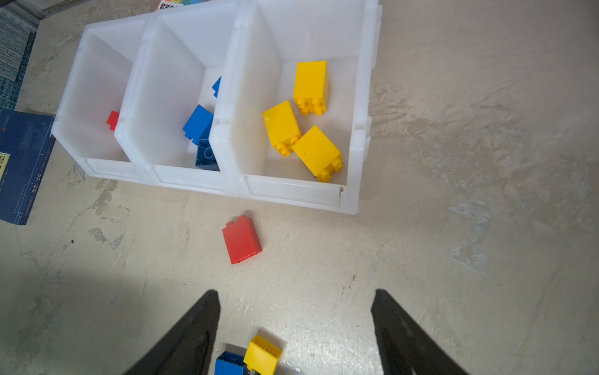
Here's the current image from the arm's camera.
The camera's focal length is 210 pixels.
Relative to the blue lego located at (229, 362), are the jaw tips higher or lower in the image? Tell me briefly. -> In the image, the jaw tips appear higher than the blue lego located at (229, 362).
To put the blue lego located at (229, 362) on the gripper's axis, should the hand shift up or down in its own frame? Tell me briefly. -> It's down.
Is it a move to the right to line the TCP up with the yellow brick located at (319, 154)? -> yep
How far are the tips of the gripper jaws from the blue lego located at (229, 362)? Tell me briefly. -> About 17.4 centimetres straight-line.
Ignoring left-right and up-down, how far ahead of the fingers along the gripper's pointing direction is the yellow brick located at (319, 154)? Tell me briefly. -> 13.1 centimetres ahead.
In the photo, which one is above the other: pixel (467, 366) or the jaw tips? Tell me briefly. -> The jaw tips appear above pixel (467, 366) in the photo.
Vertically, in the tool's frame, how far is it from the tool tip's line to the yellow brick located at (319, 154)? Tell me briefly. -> Shift 2.1 centimetres up to line up.
